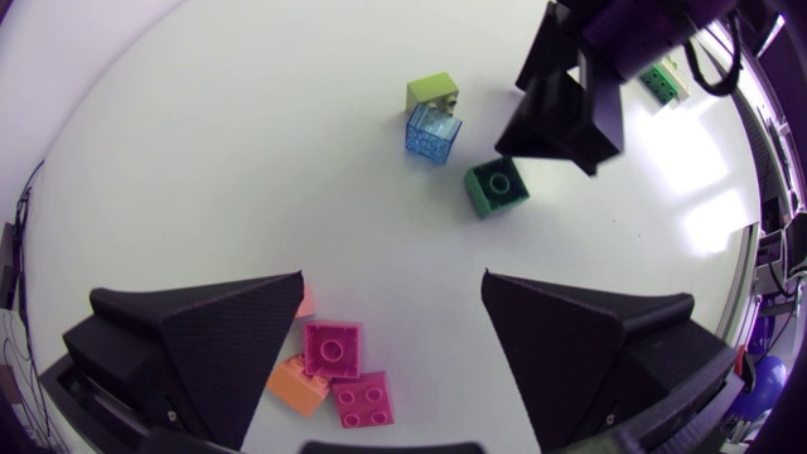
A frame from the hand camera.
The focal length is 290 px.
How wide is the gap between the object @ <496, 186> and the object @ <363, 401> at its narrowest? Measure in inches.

4

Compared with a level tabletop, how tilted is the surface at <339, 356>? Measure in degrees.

6

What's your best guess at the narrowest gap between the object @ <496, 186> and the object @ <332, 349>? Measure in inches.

4

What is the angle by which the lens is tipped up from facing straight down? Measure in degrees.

12

